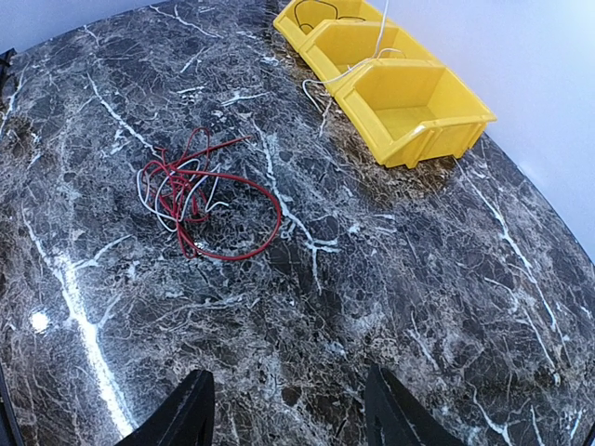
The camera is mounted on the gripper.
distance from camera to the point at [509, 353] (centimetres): 25.7
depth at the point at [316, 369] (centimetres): 24.0
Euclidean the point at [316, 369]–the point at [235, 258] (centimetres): 11.9
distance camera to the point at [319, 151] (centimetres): 36.5
